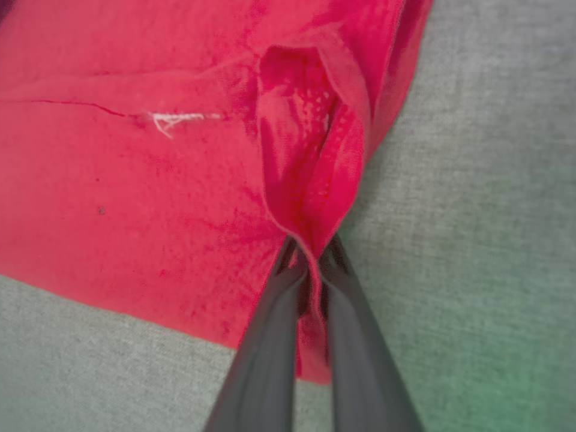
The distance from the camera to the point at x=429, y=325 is 0.080 meters.
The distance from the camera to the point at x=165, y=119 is 0.109 meters.
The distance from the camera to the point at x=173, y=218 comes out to 0.113 meters.
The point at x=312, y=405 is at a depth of 0.095 meters.
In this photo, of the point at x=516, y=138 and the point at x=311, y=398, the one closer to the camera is the point at x=516, y=138.
